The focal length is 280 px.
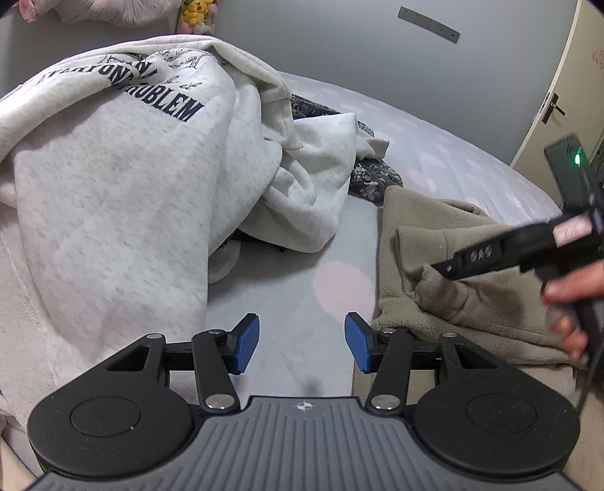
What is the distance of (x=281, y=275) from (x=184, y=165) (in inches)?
5.71

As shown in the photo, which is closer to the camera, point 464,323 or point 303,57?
point 464,323

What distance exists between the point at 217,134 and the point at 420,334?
228 mm

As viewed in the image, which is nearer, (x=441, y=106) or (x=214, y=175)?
(x=214, y=175)

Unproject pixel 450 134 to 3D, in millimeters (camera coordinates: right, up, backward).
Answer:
(594, 494, -978)

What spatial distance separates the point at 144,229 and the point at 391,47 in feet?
6.07

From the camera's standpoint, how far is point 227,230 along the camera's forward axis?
0.618 ft

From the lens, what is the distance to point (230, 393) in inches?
2.56

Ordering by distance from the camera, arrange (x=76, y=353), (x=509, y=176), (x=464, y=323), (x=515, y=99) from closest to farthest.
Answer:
(x=76, y=353)
(x=464, y=323)
(x=509, y=176)
(x=515, y=99)

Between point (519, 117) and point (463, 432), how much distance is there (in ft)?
7.06

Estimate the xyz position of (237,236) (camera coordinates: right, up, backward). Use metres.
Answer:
(-0.066, 0.016, -0.261)

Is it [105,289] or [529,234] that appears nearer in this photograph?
[105,289]

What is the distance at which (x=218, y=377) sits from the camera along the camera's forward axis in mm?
72

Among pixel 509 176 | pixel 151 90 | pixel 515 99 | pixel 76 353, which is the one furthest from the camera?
pixel 515 99

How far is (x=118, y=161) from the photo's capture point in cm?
14.0

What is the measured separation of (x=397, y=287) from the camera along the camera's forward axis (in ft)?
0.88

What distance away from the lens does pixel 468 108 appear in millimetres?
1446

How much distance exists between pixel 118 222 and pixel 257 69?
198 mm

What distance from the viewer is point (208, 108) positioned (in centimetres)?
17.1

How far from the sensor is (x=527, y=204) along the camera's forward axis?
0.70 m

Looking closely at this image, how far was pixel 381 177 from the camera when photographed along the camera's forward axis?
16.08 inches

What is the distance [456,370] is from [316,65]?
1.90 m

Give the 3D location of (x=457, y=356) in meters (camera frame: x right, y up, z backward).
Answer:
(0.050, -0.034, -0.079)
